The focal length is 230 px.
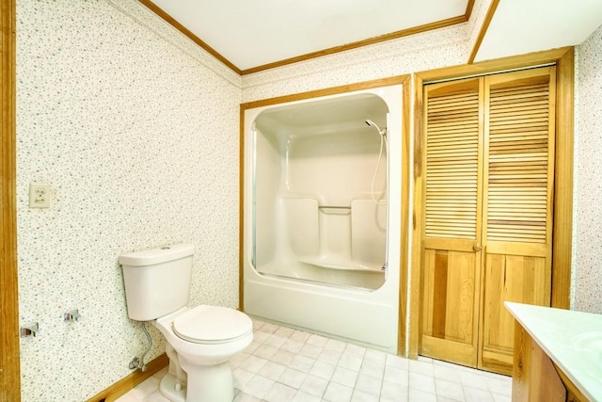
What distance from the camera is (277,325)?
2.04 meters

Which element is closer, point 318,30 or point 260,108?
point 318,30

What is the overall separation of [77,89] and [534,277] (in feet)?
8.69

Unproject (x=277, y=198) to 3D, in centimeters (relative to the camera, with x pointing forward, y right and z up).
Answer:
(264, -26, 3)

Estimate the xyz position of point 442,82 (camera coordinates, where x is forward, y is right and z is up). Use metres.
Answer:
(1.58, 0.95, 0.80)

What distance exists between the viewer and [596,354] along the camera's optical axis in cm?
63

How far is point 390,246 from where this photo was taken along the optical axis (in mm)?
1642

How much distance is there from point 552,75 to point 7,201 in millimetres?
2711

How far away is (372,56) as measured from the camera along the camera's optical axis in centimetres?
172

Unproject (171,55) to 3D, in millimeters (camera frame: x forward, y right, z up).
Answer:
(1539, -850, 958)

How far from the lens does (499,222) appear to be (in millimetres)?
1460

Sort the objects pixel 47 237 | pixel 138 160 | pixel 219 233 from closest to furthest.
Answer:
pixel 47 237, pixel 138 160, pixel 219 233

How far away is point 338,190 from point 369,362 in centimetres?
152

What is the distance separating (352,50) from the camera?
1.76m

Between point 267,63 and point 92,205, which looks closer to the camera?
point 92,205

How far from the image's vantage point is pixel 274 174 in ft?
8.39

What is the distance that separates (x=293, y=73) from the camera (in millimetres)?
1972

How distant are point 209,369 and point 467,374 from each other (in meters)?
1.55

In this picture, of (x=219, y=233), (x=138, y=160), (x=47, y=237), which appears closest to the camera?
(x=47, y=237)

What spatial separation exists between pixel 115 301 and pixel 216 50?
1847 millimetres

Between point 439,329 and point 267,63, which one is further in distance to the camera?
point 267,63

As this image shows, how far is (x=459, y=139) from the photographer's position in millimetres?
1537

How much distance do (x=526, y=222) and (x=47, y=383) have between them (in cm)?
257
